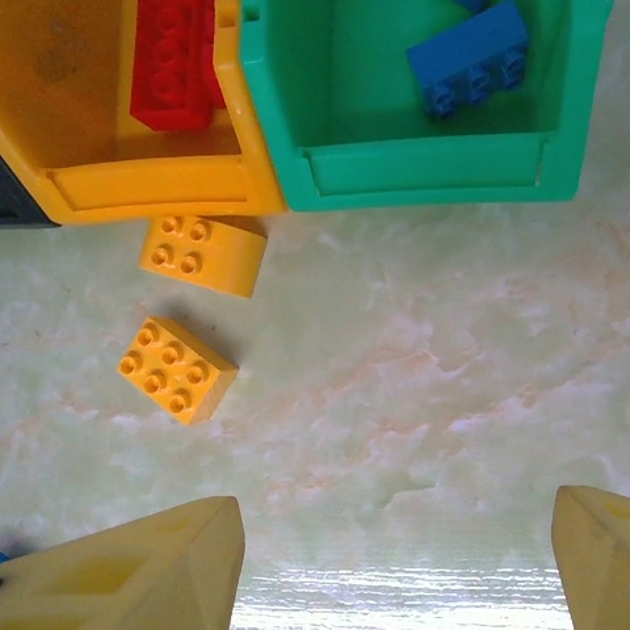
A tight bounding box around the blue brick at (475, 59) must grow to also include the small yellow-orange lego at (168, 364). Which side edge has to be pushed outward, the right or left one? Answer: Left.
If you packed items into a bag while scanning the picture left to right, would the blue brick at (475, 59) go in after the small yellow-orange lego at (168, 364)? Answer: Yes.
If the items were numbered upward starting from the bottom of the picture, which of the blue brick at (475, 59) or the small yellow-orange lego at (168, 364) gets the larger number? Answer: The blue brick.
